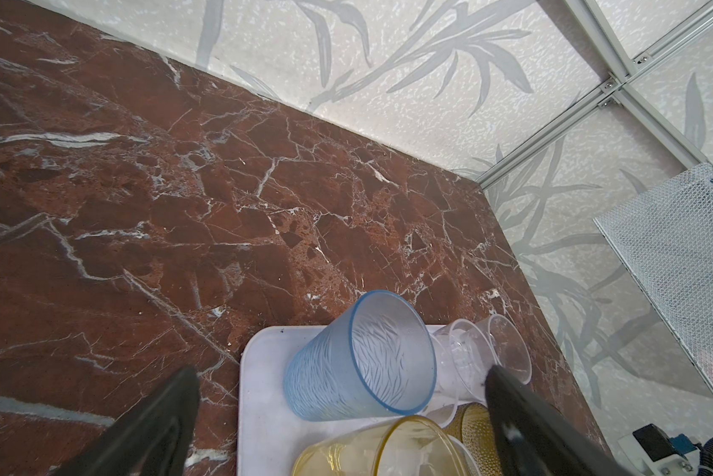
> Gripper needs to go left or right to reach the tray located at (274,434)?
Looks like left.
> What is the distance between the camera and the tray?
About 10.4 inches from the camera.
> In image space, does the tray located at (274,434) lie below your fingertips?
Yes.
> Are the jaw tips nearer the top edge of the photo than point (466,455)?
Yes.
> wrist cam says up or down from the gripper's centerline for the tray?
Shift down, then it points at the tray.
